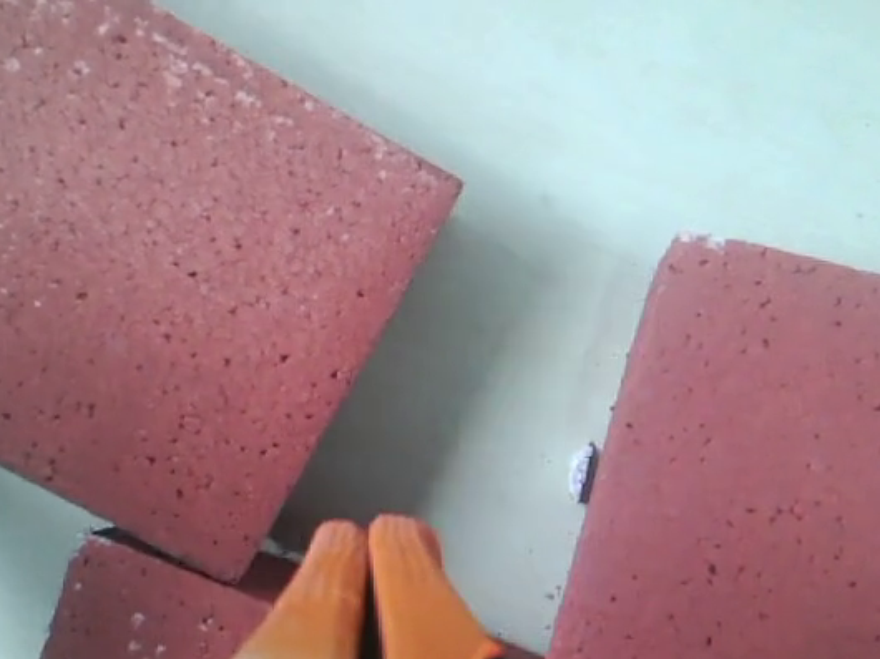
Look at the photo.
The flat brick at [752, 500] on the left side of the tool?
Answer:
no
How should the jaws travel relative to themselves to get to the tilted brick at [132, 268], in cm? Roughly is fine.
Answer:
left by 6; up by 3; forward by 9
Along the approach axis, how far is the flat brick at [752, 500] ahead of the jaws, in cm? Roughly is fine. Number only.
Answer:
6
